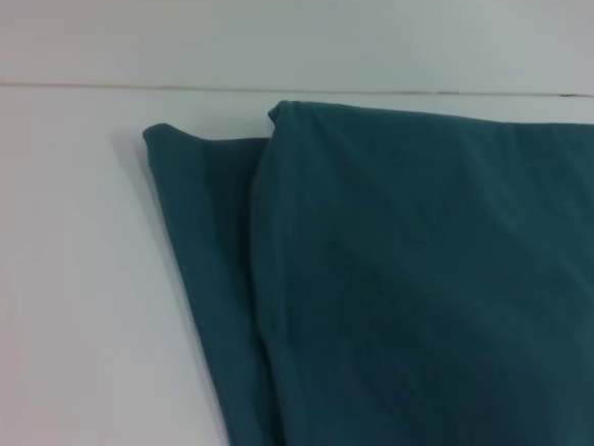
Query: camera distance: the surface at (x=479, y=21) less than the surface at (x=94, y=275)? Yes or no?
Result: no
Query: What depth does the camera see the surface at (x=411, y=311) at? Use millimeters. A rough figure will do.
Result: about 248 mm
Query: quick q: the surface at (x=407, y=268) under 100 mm from the cam? Yes or no?
Result: no
Query: What distance separates the surface at (x=420, y=183) from the camera? Use millimeters. A rough figure will do.
Result: about 292 mm
Query: distance camera the surface at (x=166, y=192)
Use millimeters. A rough figure will do.
Result: about 260 mm
